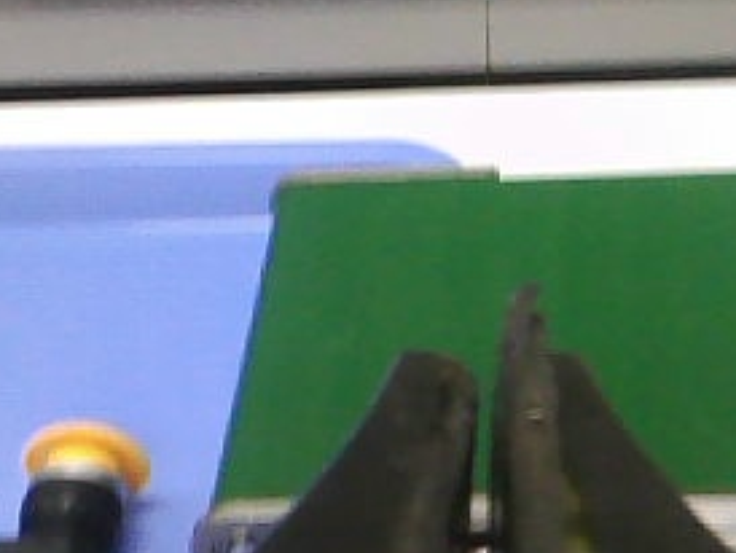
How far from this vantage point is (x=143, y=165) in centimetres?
55.3

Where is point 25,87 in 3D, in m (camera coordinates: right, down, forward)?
(-0.166, -0.093, 0.657)

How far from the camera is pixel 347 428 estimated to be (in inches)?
14.76

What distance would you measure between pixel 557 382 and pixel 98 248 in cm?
46.6

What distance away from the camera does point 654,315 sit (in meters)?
0.398

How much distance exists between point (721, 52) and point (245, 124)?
0.230 metres

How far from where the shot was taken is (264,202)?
1.821ft

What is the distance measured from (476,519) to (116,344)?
14.09 inches

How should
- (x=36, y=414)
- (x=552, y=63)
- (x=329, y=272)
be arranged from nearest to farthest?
(x=329, y=272) → (x=36, y=414) → (x=552, y=63)

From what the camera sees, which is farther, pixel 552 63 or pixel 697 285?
pixel 552 63

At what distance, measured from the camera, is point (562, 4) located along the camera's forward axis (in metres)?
0.605

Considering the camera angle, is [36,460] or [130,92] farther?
[130,92]

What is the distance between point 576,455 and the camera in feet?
0.317

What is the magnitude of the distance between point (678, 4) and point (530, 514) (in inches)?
21.47

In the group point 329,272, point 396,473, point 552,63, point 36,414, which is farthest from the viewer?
point 552,63

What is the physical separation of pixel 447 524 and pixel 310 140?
18.46 inches

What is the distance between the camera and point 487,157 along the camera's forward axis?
0.593m

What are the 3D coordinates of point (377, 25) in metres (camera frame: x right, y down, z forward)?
(0.004, -0.119, 0.621)

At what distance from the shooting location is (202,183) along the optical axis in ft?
1.815

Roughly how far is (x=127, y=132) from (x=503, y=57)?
0.595ft

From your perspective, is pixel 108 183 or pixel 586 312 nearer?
pixel 586 312

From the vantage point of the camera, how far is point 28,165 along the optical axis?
0.560 metres

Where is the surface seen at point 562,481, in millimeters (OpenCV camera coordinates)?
(14, 14, 93)
